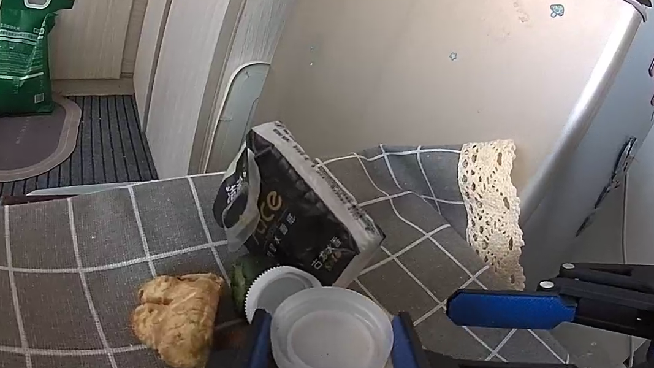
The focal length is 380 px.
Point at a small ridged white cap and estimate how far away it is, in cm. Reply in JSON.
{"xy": [276, 286], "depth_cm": 13.4}
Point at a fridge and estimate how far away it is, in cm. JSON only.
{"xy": [457, 34], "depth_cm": 25.9}
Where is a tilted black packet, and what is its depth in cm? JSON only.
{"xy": [298, 206], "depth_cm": 14.4}
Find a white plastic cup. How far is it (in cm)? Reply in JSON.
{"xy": [331, 350], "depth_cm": 11.0}
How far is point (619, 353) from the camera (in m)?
0.50
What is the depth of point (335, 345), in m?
0.11
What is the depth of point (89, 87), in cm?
111.3
